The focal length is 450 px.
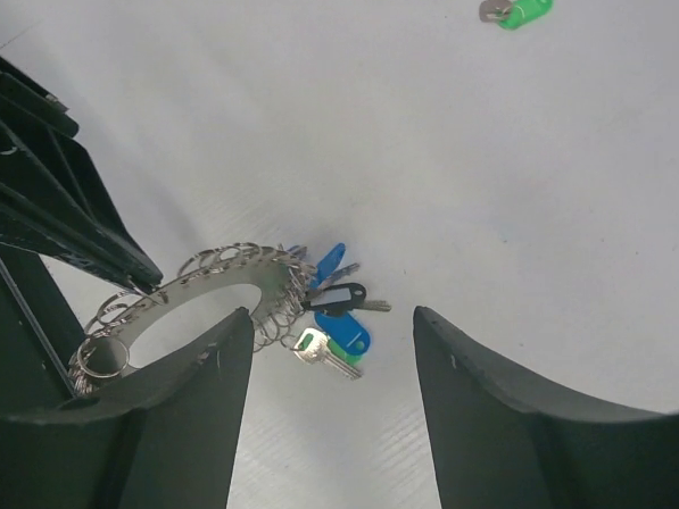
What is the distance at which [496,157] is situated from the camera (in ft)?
1.144

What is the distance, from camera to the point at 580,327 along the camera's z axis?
1.049ft

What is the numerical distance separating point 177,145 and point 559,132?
30.6 centimetres

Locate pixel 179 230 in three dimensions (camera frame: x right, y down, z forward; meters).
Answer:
(-0.127, -0.019, 0.350)

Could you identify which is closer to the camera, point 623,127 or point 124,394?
point 124,394

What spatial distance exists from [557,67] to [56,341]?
45.4 cm

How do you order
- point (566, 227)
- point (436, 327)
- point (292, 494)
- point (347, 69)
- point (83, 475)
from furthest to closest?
point (347, 69), point (566, 227), point (292, 494), point (436, 327), point (83, 475)

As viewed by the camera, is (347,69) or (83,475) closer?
(83,475)

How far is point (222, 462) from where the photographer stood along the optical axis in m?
0.109

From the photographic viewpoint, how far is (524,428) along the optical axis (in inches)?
2.50

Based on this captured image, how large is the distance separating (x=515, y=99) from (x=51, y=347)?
414 millimetres

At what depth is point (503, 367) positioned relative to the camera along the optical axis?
9.3 cm

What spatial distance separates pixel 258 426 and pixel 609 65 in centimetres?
39.4

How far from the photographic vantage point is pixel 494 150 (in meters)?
0.350

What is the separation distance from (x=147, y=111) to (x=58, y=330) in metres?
0.191

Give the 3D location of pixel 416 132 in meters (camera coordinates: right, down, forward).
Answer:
(0.062, -0.097, 0.356)

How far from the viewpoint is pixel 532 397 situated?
2.98 inches

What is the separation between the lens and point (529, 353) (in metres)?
0.318

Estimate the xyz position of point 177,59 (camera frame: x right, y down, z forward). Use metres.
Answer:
(-0.138, -0.167, 0.381)

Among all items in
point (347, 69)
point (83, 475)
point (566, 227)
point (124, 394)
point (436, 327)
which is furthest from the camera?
point (347, 69)

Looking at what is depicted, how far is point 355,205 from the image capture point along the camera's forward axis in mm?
347

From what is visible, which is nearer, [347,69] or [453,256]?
[453,256]

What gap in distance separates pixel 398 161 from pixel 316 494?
10.02 inches
